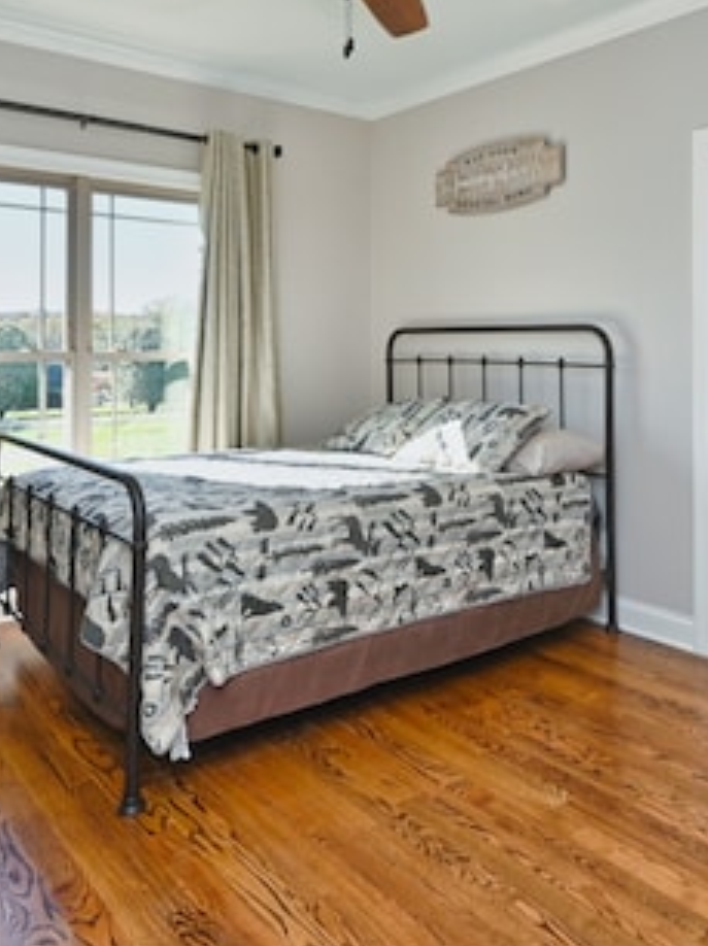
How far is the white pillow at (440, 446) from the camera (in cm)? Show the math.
Endpoints: (392, 460), (473, 460)
Physical size: about 33.8 cm
Size in the image = 473 - 392 = 81 px
Focal length: about 890 px
Distance = focal length * physical size / size in the image = 890 * 33.8 / 81 = 371.4 cm
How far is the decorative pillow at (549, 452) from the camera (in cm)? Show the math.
Endpoints: (507, 465), (604, 458)
Physical size: about 39.1 cm
Size in the image = sqrt((604 - 507)^2 + (465 - 458)^2) = 97 px
Distance = focal length * physical size / size in the image = 890 * 39.1 / 97 = 358.8 cm
